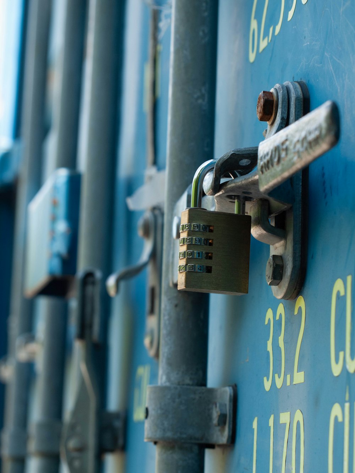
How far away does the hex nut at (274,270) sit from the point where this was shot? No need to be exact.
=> 77 centimetres
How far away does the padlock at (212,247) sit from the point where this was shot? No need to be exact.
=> 78 centimetres
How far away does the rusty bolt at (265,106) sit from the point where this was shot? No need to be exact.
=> 78 centimetres
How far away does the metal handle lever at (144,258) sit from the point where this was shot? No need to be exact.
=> 113 centimetres
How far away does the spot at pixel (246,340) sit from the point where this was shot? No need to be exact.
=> 87 centimetres
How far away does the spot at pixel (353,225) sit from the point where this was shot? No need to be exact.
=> 70 centimetres
